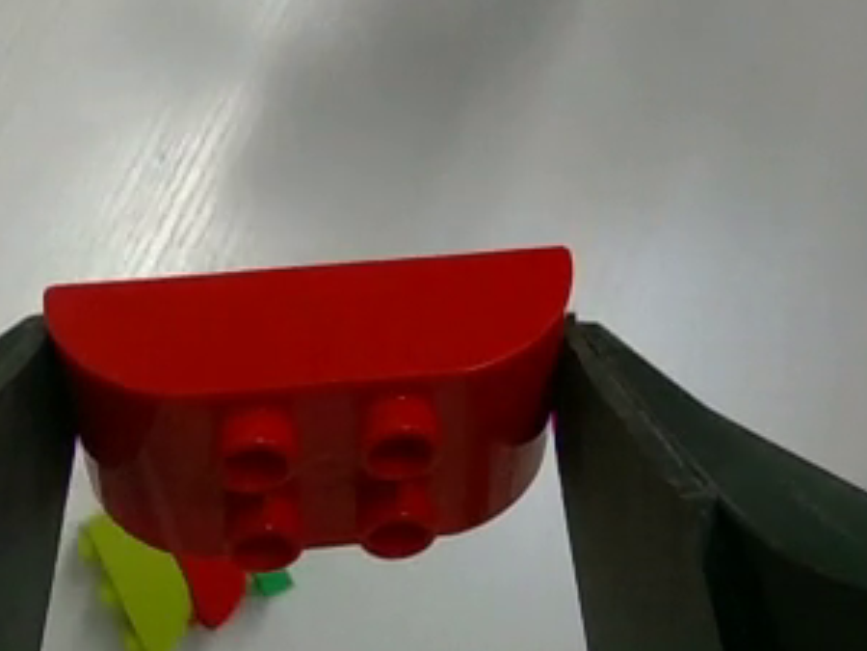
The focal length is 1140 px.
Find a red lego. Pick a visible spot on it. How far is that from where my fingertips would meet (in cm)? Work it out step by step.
Where the fingertips would meet: at (315, 345), depth: about 14.9 cm
Red lego: at (270, 412), depth: about 12.3 cm
Forward = object depth - fingertip depth = 12.3 - 14.9 = -2.6 cm
Right of the fingertips: about -0.4 cm
Down from the fingertips: about 0.4 cm
Total distance = sqrt(forward^2 + right^2 + down^2) = sqrt((-2.6)^2 + (-0.4)^2 + 0.4^2) = 2.7 cm
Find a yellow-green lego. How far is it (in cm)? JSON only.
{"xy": [140, 580], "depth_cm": 33.7}
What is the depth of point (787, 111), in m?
0.490
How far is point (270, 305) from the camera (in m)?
0.129
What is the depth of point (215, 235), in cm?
40.6
